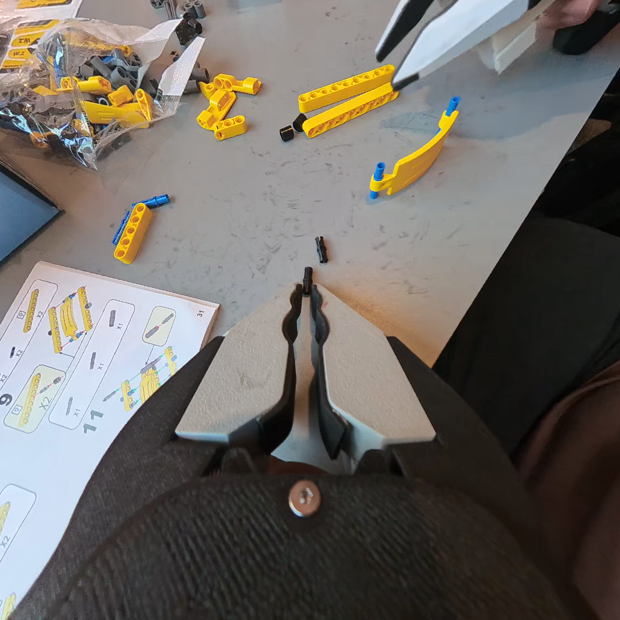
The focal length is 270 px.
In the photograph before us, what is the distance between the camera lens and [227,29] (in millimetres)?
224

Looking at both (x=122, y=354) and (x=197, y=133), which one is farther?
(x=197, y=133)

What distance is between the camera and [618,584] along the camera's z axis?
12.6 cm

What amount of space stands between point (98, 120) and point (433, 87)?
0.790 feet

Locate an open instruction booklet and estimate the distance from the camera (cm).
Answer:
(75, 355), 15.0 cm

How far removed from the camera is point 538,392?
0.714 ft

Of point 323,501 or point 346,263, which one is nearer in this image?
point 323,501

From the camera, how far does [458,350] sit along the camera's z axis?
9.86 inches

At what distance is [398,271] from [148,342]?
5.86 inches

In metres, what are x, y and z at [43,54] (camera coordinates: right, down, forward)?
(-0.196, -0.187, 0.195)

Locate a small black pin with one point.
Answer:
(306, 277)

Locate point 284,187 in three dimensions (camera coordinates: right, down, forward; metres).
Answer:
(-0.017, -0.081, 0.177)

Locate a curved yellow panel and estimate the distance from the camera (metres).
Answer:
[419, 156], 0.151 metres

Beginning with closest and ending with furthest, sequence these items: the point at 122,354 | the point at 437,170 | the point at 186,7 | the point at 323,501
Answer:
the point at 323,501
the point at 122,354
the point at 437,170
the point at 186,7

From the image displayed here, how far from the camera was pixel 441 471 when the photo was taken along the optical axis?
0.189 feet

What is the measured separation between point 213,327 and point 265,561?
0.408 feet

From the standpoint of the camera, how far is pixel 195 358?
0.086 meters

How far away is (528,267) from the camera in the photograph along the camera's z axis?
244 mm

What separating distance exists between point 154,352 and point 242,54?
24.1cm

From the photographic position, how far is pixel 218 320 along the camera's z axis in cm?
15.4
